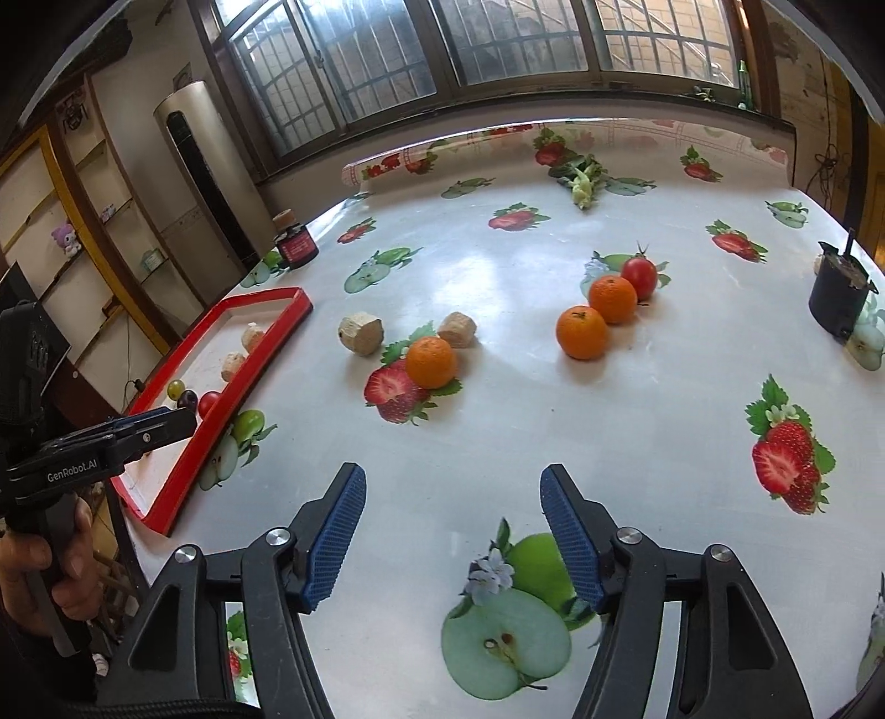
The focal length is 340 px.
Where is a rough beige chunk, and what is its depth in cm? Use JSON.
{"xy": [360, 333], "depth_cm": 25.1}
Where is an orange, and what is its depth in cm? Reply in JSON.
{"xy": [582, 333], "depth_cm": 19.7}
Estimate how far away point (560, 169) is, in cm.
43.3
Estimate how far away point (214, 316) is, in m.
0.414
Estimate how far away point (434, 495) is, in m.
0.180
